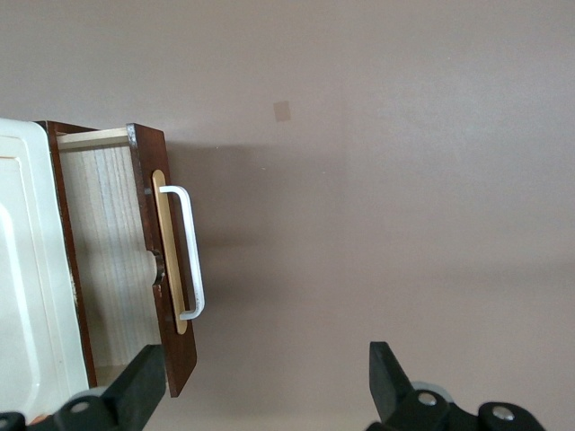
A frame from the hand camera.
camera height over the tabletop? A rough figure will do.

around 56 cm

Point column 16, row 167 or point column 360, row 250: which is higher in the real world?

point column 16, row 167

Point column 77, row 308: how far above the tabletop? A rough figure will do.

around 20 cm

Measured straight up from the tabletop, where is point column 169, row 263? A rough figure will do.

around 17 cm

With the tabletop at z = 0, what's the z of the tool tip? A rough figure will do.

around 40 cm

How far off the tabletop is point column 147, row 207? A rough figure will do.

around 19 cm

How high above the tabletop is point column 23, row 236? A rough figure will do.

around 25 cm

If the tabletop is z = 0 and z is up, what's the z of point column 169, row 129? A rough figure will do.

around 0 cm

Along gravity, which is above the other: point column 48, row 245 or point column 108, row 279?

point column 48, row 245

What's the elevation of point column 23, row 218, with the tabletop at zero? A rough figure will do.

around 25 cm

